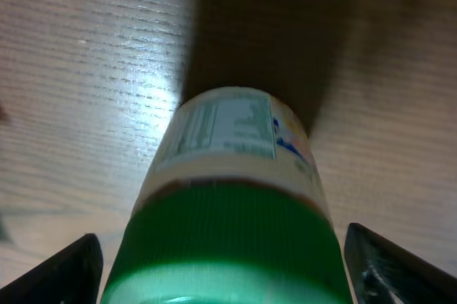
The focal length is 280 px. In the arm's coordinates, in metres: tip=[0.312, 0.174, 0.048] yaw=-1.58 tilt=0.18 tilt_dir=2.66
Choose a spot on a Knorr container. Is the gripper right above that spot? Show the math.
Knorr container: pixel (229, 246)
Where the gripper would land: (226, 153)
Gap right in the picture ≈ 0.005 m
Gap up in the picture ≈ 0.029 m (measured parallel to the ground, though from here the point appears below the landing spot)
Picture right, in the arm's axes = (cos(yaw), sin(yaw)) = (cos(-1.58), sin(-1.58)) = (-0.009, -1.000)
Picture up, in the arm's axes = (-sin(yaw), cos(yaw)) = (1.000, -0.009)
Move = gap right × picture right + gap up × picture up = 0.005 × (-0.009, -1.000) + 0.029 × (1.000, -0.009) = (0.029, -0.005) m
New position = tip + move = (0.312, 0.174) + (0.029, -0.005) = (0.341, 0.169) m
Length of the move = √(0.029² + (-0.005)²) = 0.029 m
Lined up (within 0.02 m)? 0.029 ≥ 0.02, so no
